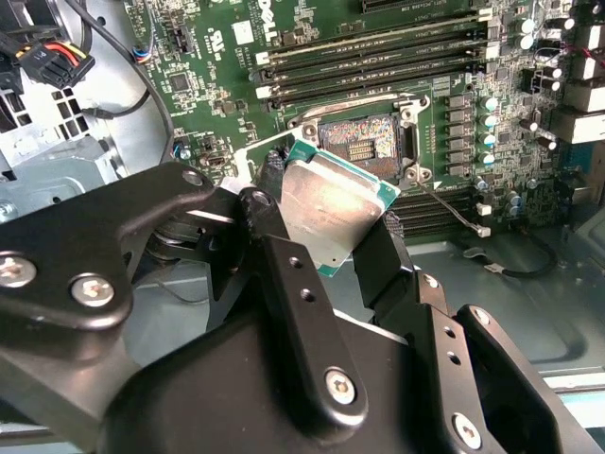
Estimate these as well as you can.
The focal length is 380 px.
Work out how far the chip at pixel <331, 208> is from the camera's viewpoint. Answer in cm.
Answer: 15.0
What's the distance between the spot at pixel <263, 61> and the chip at pixel <331, 208>? Answer in cm.
Answer: 13.8
Tell me the distance from the camera to the spot at pixel <161, 195>. Answer in cm.
Answer: 9.4
What depth does the camera see the spot at pixel <472, 122> at? Answer in cm.
Answer: 27.0
So how far is the spot at pixel <379, 241> from the spot at pixel <161, 195>? Answer in cm.
Answer: 8.3
What's the z-distance of the spot at pixel <263, 61> from the camera? Answer in cm.
Answer: 24.0
Give me the depth of the spot at pixel <379, 241>. Answer in cm.
Answer: 14.3
How far into the scene is the spot at pixel <172, 101>, counting from the camera? Answer in cm.
Answer: 27.2
